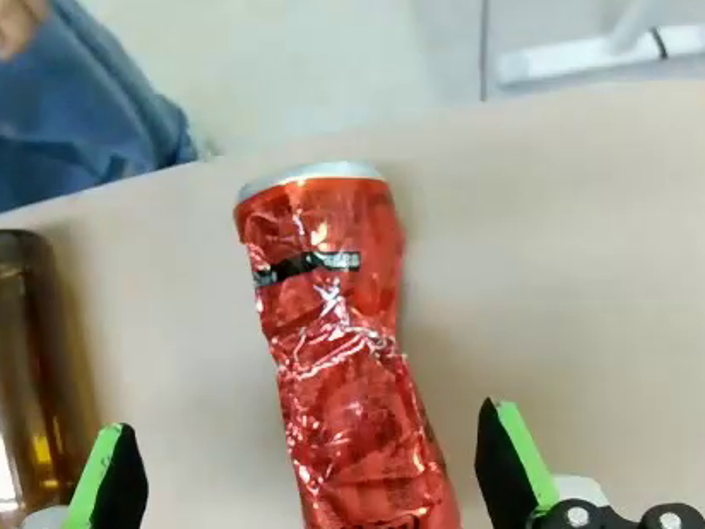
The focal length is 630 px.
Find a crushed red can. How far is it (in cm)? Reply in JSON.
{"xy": [317, 225], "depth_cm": 17.5}
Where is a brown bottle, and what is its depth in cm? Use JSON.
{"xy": [21, 430], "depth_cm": 19.9}
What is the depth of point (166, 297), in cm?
23.1
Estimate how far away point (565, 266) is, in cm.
20.3
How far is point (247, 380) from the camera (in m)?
0.224
